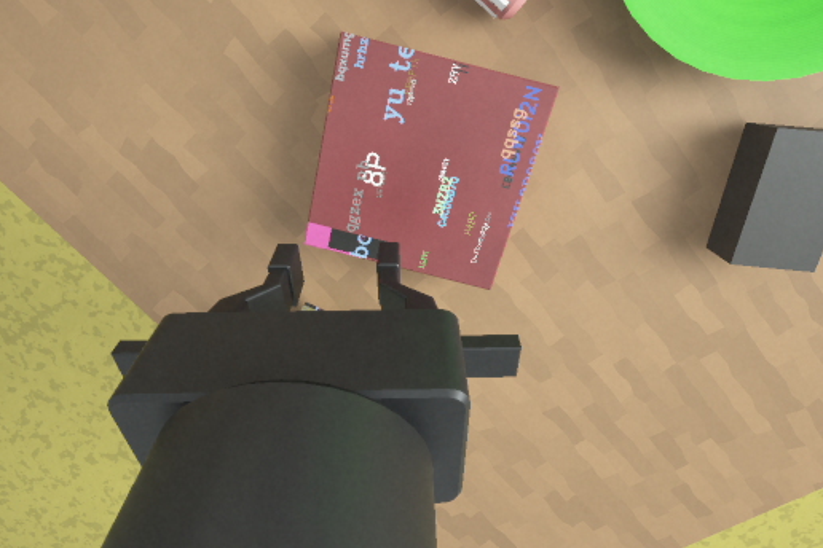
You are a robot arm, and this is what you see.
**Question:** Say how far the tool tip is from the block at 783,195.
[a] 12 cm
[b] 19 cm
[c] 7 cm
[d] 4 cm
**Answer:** [b] 19 cm

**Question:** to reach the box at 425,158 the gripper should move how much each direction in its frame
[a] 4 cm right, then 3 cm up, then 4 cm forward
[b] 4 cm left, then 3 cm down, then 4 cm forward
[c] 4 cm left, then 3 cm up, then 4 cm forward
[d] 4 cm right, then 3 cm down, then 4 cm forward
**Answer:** [a] 4 cm right, then 3 cm up, then 4 cm forward

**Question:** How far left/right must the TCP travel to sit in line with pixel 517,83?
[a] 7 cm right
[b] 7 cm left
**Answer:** [a] 7 cm right

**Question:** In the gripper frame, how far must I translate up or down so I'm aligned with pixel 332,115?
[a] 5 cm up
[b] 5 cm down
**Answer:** [a] 5 cm up

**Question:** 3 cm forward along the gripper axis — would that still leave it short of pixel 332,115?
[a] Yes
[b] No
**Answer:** [a] Yes

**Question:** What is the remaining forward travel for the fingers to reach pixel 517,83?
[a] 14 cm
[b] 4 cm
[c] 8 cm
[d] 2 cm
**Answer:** [b] 4 cm

